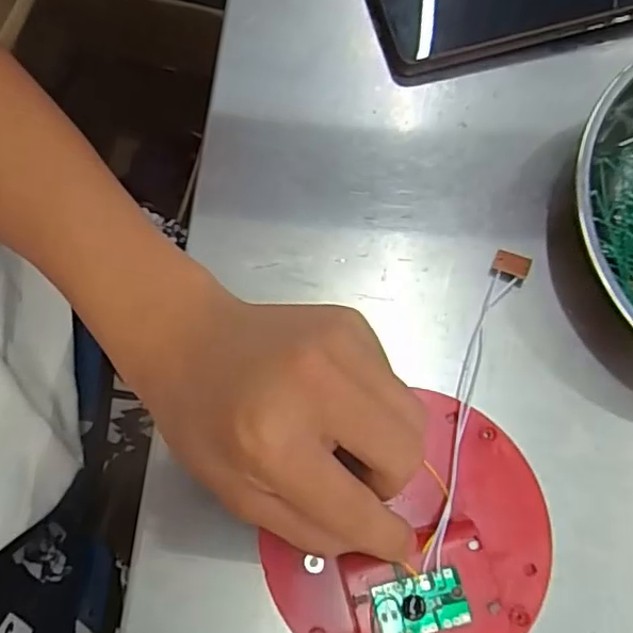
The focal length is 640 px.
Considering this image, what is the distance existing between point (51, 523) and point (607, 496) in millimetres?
377

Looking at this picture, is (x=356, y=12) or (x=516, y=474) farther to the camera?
(x=356, y=12)

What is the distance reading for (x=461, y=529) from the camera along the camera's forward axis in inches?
10.63

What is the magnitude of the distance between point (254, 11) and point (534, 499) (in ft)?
0.947

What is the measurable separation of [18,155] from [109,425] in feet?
0.776

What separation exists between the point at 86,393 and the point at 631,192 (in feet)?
1.188

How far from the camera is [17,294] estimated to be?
0.395m

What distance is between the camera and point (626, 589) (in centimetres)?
28.0

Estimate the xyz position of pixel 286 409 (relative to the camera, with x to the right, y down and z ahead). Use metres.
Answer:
(-0.011, 0.031, 0.214)

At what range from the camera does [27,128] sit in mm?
291

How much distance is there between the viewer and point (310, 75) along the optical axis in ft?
1.122

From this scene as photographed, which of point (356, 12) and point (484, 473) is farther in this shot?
point (356, 12)

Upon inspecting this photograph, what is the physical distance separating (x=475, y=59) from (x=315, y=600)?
0.280 m

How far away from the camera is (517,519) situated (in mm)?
282

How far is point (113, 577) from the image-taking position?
1.535ft

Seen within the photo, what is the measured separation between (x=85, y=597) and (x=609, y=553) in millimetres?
337

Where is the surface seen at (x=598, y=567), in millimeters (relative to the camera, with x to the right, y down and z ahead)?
(120, 107, 283)

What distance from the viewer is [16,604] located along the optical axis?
0.410 meters

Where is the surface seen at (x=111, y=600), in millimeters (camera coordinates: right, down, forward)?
(-147, 201, 450)

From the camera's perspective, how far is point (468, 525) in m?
0.271
